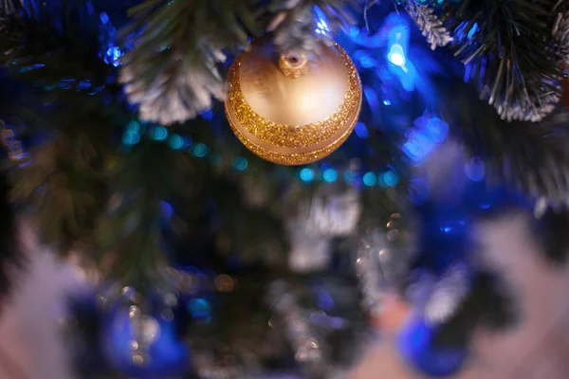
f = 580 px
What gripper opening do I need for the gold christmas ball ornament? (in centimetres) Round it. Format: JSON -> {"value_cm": 7}
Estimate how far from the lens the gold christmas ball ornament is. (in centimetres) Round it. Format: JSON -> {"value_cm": 29}
